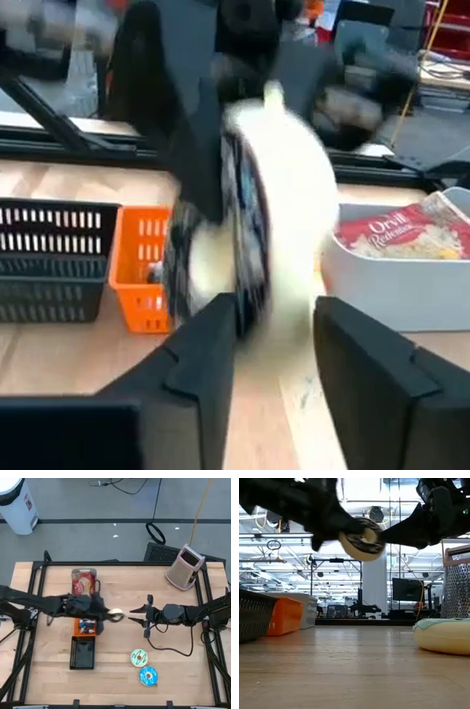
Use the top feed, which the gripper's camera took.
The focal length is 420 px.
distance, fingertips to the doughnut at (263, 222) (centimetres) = 2.3
